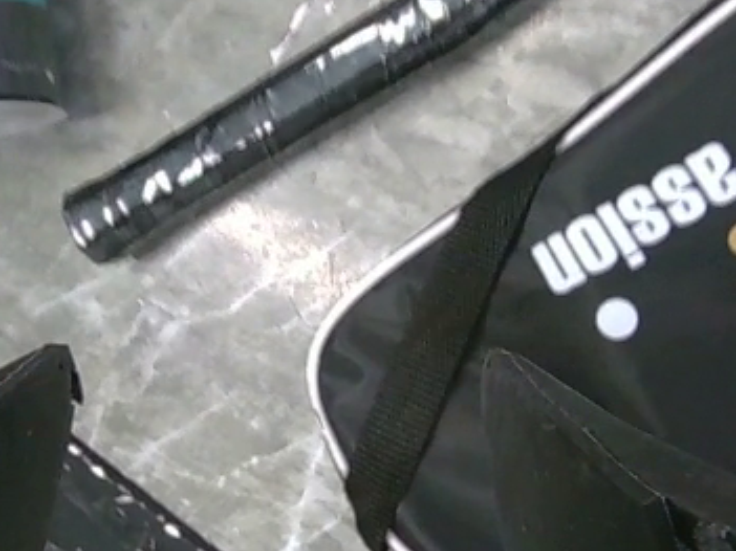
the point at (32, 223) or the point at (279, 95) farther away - the point at (32, 223)
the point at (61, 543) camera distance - 327 millimeters
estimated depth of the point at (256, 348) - 300 millimeters
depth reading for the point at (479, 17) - 251 millimeters
